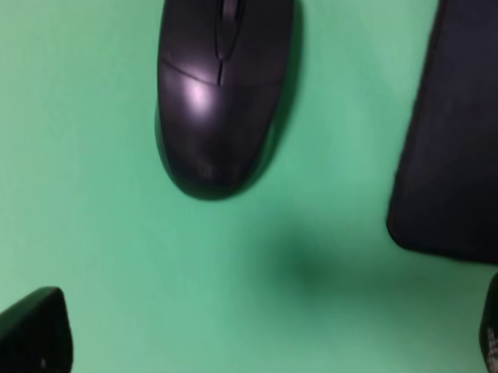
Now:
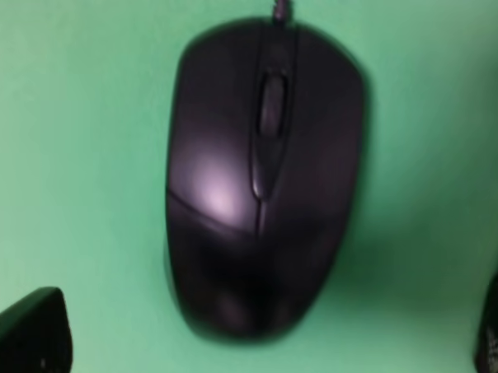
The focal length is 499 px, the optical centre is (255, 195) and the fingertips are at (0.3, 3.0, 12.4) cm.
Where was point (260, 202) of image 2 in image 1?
[222, 62]
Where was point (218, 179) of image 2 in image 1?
[193, 48]
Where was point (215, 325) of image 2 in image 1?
[191, 166]
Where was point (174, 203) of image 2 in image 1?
[163, 66]
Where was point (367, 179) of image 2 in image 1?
[301, 79]
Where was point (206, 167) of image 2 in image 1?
[186, 41]
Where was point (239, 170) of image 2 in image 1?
[208, 42]
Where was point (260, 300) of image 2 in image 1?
[222, 141]
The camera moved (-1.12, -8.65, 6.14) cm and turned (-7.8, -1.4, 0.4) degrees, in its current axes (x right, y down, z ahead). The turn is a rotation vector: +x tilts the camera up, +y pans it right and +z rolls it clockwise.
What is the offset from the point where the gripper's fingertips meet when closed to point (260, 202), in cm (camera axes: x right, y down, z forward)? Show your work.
Match in image 1: (222, 62)
Lens distortion: small
Without the rotation = (222, 62) rotated by (7.8, 1.4, -0.4) degrees = (232, -14)
Parallax in y = -14 - 202 = -216 px
Pixels from centre = -14 - 195 = -209 px
Depth = (focal length * move down - pixels from centre * move ahead) / parallax = (499 * (-8.65) - (-209) * 6.14) / (-216) = (-4316.35 - (-1283.26)) / (-216) = -3033.09 / (-216) = 14.0 cm
Right of the camera = (x - centre x) * depth / focal length = (260 - 255) * 14.0 / 499 = 0.1 cm
Down from the camera = (y - centre y) * depth / focal length = (202 - 195) * 14.0 / 499 = 0.2 cm
Offset = (right, down, depth) - fingertips = (0.1, 0.2, 14.0) - (0.3, 3.0, 12.4) = (-0.2, -2.8, 1.6) cm
Would the fingertips close on that exact spot? no
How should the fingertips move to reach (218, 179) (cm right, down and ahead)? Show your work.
Match in image 1: (193, 48)
Lens distortion: small
Without the rotation = (193, 48) rotated by (7.8, 1.4, -0.4) degrees = (201, -28)
Parallax in y = -28 - 179 = -207 px
Pixels from centre = -28 - 195 = -223 px
Depth = (focal length * move down - pixels from centre * move ahead) / parallax = (499 * (-8.65) - (-223) * 6.14) / (-207) = (-4316.35 - (-1369.22)) / (-207) = -2947.13 / (-207) = 14.2 cm
Right of the camera = (x - centre x) * depth / focal length = (218 - 255) * 14.2 / 499 = -1.1 cm
Down from the camera = (y - centre y) * depth / focal length = (179 - 195) * 14.2 / 499 = -0.5 cm
Offset = (right, down, depth) - fingertips = (-1.1, -0.5, 14.2) - (0.3, 3.0, 12.4) = (-1.4, -3.5, 1.8) cm
Would the fingertips close on that exact spot? no
